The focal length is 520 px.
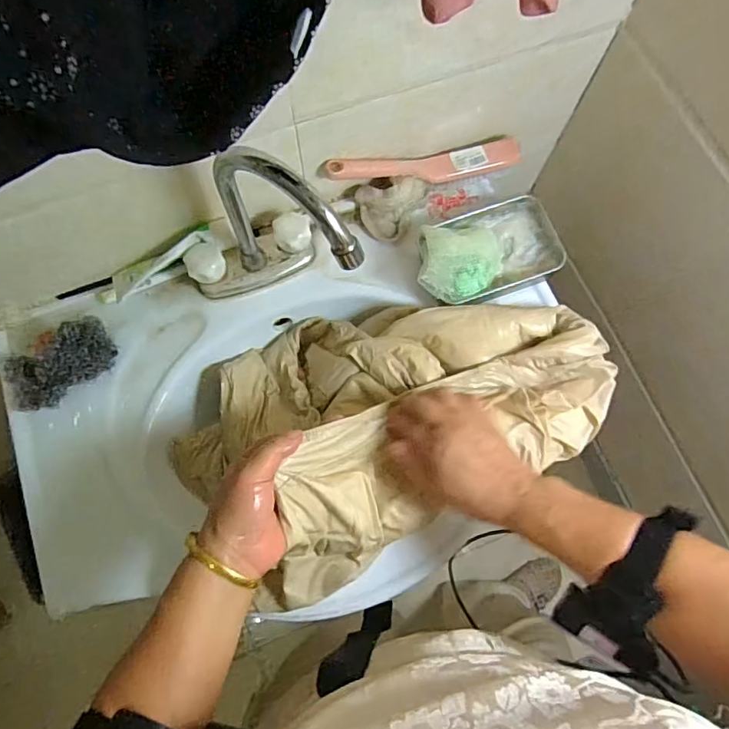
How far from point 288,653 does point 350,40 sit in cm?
82.0

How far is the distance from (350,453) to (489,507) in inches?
4.92

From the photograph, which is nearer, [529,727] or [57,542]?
[529,727]

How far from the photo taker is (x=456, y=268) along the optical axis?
54.9 centimetres

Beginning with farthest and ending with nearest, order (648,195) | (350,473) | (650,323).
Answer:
(650,323), (648,195), (350,473)

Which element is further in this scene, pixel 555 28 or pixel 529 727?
pixel 555 28

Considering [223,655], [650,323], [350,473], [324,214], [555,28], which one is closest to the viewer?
[223,655]

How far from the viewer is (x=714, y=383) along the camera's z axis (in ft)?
2.014

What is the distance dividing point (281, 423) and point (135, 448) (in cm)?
15.3

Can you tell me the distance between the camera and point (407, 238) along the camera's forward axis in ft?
2.041

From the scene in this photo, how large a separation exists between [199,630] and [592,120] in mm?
697

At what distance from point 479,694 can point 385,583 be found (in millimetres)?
262

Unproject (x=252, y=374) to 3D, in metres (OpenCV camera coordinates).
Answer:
(-0.129, 0.011, 0.601)

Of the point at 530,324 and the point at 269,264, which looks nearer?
the point at 530,324

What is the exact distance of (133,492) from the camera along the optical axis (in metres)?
0.536

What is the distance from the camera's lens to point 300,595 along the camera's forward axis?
46.8 cm

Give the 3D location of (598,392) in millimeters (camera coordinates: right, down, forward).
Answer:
(224, 27, 500)

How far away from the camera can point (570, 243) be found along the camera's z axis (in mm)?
790

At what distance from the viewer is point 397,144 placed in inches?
22.22

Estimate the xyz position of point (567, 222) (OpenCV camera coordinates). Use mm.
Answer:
(304, -213, 778)

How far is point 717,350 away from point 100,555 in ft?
2.271

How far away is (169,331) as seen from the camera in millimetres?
606

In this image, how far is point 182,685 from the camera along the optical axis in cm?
32.2
